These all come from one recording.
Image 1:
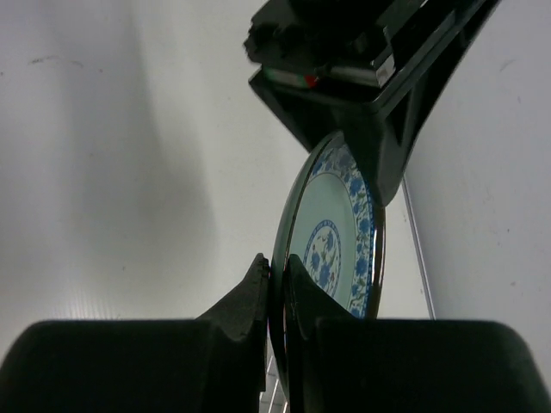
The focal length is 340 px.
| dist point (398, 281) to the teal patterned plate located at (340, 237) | 0.46 m. |
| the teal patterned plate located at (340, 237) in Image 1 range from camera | 0.19 m. |
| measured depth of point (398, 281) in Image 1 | 0.60 m. |
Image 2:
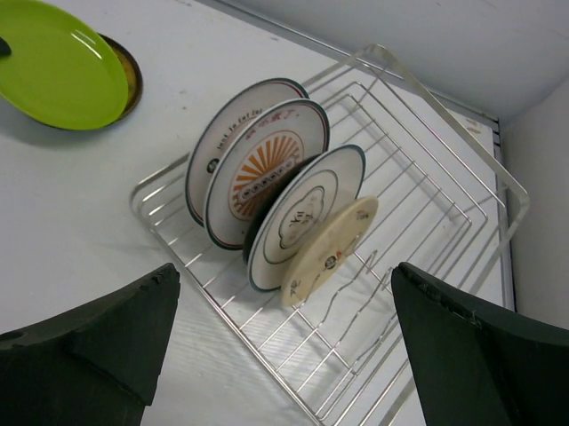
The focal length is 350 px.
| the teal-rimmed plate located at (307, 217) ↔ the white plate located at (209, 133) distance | 0.13 m. |
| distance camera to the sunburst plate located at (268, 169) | 0.36 m. |
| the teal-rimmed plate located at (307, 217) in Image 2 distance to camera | 0.36 m. |
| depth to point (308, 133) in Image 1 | 0.16 m. |
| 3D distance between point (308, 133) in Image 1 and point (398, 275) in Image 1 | 0.51 m. |
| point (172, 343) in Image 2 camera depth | 0.36 m. |
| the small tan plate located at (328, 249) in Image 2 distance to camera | 0.37 m. |
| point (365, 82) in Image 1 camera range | 0.11 m. |
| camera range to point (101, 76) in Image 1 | 0.33 m. |
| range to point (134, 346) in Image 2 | 0.10 m. |
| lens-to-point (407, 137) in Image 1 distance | 0.14 m. |
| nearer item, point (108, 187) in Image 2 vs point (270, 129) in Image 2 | Point (270, 129) in Image 2. |
